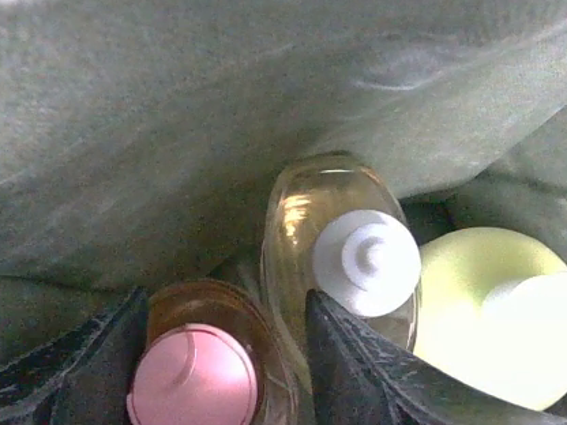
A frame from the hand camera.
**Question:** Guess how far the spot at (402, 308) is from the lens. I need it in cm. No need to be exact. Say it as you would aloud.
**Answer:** fifteen centimetres

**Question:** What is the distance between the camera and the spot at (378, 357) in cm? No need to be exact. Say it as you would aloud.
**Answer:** ten centimetres

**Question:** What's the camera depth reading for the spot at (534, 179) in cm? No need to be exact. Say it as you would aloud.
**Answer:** twenty-four centimetres

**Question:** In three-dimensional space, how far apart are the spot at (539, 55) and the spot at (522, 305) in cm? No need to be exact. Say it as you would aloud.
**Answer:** seven centimetres

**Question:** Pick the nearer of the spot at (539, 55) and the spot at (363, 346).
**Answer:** the spot at (363, 346)

